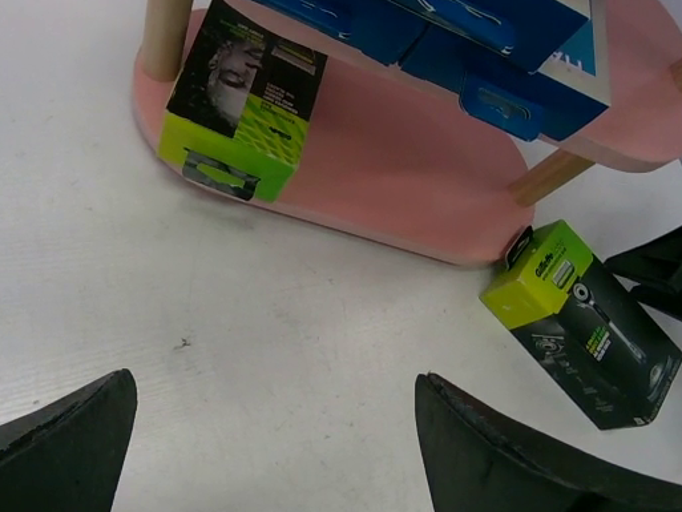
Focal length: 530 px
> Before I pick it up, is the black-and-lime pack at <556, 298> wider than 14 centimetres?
No.
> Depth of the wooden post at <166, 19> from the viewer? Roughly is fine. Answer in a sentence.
The camera is separated from the wooden post at <166, 19> by 35 centimetres.
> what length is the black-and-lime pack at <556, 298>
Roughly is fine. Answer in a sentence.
The longest visible dimension of the black-and-lime pack at <556, 298> is 19 centimetres.
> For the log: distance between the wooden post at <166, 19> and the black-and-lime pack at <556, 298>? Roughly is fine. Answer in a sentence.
The actual distance between the wooden post at <166, 19> and the black-and-lime pack at <556, 298> is close to 38 centimetres.
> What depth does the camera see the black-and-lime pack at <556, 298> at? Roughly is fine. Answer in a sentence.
The depth of the black-and-lime pack at <556, 298> is 46 centimetres.
